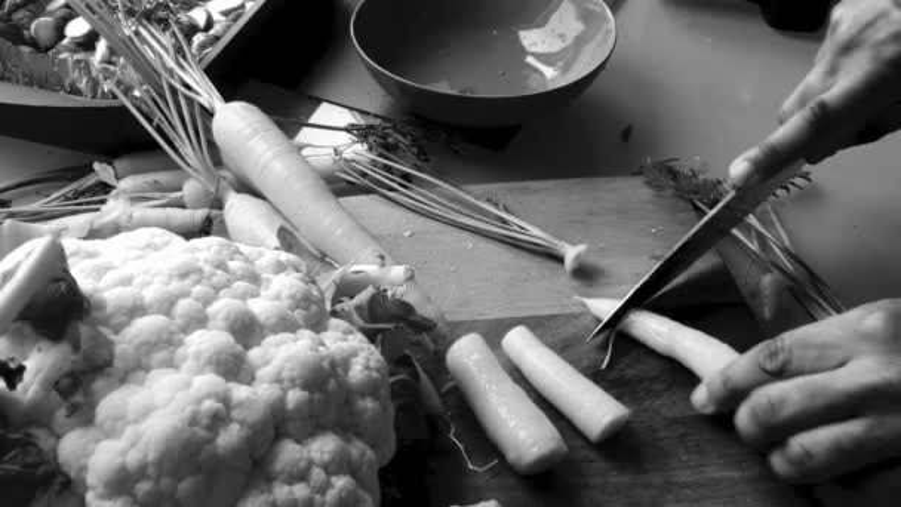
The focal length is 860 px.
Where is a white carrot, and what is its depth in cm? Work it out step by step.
Position in the image: (289, 183)
Edge pixels: (215, 105), (369, 263)
Span in pixels = √((369 - 215)² + (263 - 105)²) = 221 px
Actual span ≈ 15.0 cm
Distance = focal length · actual span / span in pixels = 860 · 15.0 / 221 = 58.4 cm
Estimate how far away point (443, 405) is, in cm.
49.3
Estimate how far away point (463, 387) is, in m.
0.486
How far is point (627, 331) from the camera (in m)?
0.518
